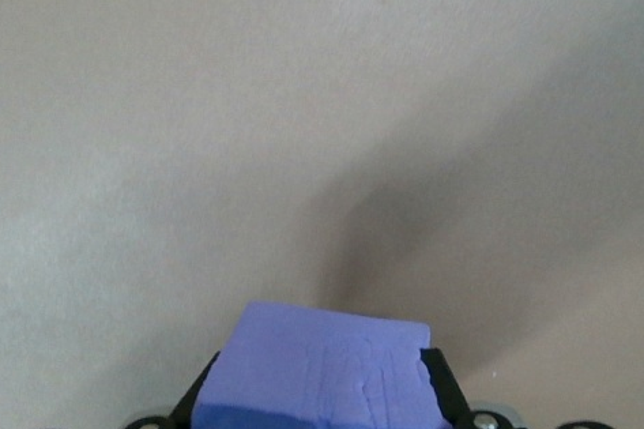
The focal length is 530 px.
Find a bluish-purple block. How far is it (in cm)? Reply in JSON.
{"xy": [316, 406], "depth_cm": 12.4}
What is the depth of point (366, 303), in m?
0.210
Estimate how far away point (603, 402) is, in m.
0.219
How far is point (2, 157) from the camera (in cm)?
19.8
